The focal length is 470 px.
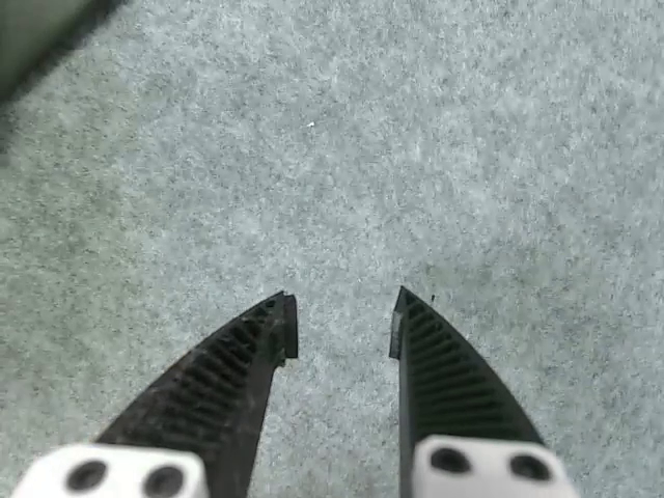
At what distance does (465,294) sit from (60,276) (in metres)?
0.192

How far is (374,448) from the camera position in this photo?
0.241 meters

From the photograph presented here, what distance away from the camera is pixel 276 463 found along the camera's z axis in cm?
23.7

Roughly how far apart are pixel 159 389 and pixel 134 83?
163mm

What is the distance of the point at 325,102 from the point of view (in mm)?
219

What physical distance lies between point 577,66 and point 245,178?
0.168 metres

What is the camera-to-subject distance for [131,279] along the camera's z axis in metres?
0.219

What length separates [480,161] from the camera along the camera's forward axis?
229 millimetres

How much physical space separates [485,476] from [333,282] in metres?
0.160

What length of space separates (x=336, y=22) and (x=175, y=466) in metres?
0.199

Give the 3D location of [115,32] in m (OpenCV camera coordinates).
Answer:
(-0.092, -0.092, 0.208)

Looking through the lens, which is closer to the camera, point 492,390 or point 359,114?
point 492,390

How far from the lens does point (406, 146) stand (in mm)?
225

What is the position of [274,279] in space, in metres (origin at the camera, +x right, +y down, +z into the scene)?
(-0.025, 0.018, 0.226)

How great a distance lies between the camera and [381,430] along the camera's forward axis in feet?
0.787

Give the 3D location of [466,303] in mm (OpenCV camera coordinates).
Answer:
(70, 31, 236)

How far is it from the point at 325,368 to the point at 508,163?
135 mm

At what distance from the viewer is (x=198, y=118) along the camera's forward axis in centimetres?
21.5

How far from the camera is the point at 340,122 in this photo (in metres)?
0.221

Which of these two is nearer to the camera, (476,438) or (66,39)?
(476,438)
